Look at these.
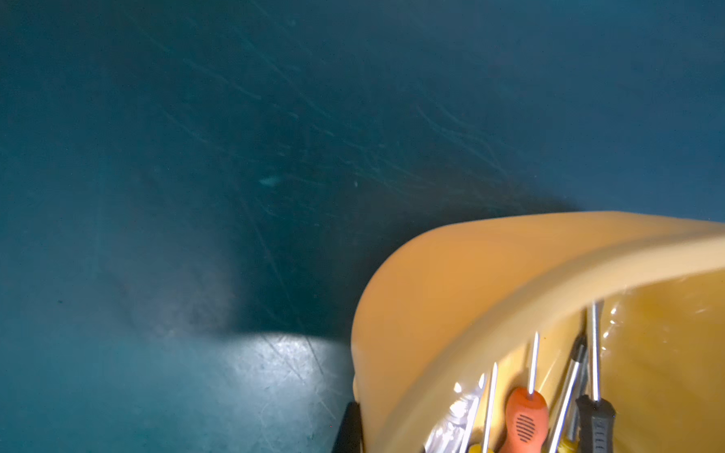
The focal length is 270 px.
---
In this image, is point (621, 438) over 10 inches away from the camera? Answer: no
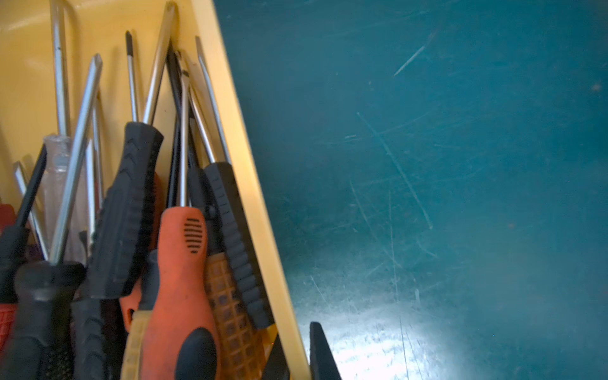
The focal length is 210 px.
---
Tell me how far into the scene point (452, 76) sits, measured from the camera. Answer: 5 inches
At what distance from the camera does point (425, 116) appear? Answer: 5 inches
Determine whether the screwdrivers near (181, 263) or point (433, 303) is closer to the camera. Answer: the screwdrivers near (181, 263)
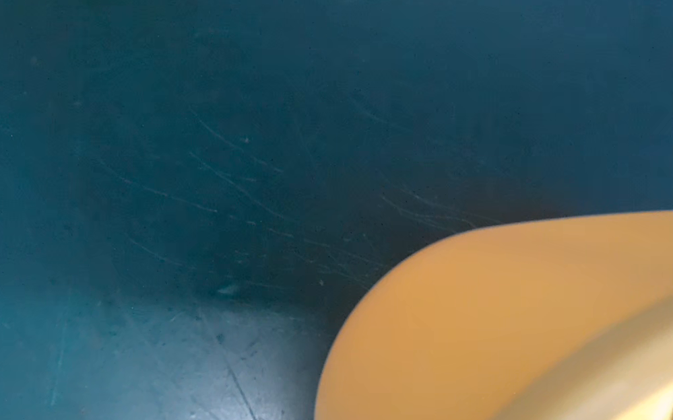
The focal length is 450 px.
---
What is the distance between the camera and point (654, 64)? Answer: 6 inches
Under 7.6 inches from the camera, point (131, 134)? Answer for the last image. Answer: yes
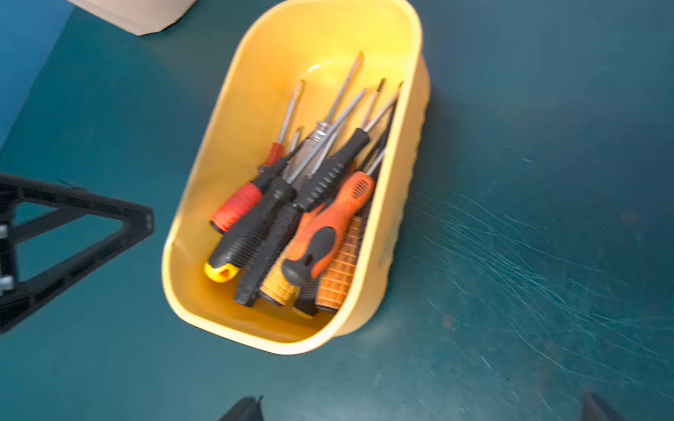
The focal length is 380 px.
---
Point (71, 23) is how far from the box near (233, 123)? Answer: 19 inches
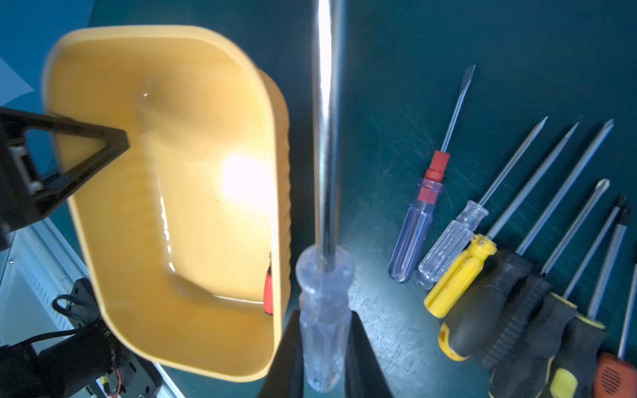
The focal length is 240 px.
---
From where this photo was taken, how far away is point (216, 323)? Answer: 9 inches
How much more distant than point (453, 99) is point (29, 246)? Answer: 9 inches
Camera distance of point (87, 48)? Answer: 6 inches
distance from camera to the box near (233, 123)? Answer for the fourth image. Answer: 14 inches
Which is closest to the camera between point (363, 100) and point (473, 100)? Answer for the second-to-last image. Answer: point (473, 100)
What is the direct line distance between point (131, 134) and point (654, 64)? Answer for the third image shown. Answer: 6 inches
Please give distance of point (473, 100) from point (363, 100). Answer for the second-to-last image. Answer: 4 inches
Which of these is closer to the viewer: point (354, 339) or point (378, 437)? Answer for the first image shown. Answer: point (378, 437)
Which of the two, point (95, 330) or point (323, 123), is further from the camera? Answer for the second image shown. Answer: point (323, 123)
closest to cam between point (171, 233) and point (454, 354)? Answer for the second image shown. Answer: point (171, 233)
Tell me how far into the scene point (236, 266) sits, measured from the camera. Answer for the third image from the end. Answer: 5 inches
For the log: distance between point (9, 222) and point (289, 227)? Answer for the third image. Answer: 3 inches
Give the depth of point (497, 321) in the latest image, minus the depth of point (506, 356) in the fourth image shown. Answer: -2 inches
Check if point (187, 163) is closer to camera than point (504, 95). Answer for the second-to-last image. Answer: no
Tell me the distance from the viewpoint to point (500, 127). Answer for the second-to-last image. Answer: 11 inches
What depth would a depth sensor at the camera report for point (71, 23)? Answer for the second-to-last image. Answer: 26 inches
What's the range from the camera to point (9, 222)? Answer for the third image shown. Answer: 5 inches
